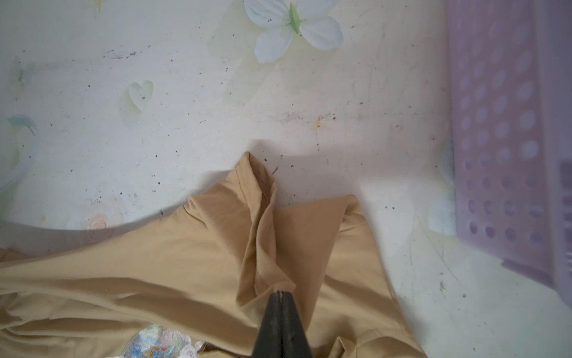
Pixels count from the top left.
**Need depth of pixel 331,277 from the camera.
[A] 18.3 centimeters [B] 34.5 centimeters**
A

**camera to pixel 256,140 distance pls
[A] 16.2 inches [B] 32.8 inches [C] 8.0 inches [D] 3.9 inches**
C

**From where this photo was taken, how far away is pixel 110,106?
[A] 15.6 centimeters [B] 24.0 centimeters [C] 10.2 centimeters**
B

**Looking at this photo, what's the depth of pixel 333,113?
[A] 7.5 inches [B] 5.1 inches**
A

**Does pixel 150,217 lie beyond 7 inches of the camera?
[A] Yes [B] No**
A

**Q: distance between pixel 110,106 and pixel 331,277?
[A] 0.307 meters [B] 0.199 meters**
A

